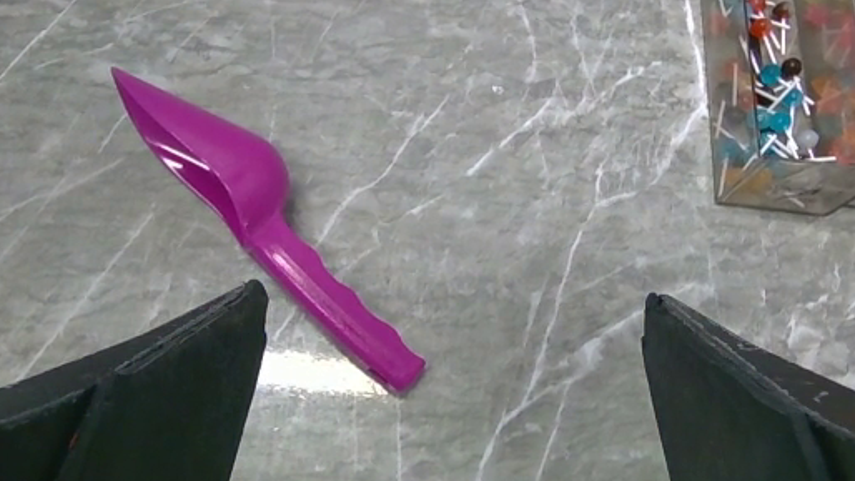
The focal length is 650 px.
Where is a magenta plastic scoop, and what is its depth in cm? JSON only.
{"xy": [233, 168], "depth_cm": 32.8}
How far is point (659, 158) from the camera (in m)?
0.432
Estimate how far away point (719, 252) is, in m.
0.414
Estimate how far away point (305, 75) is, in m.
0.415
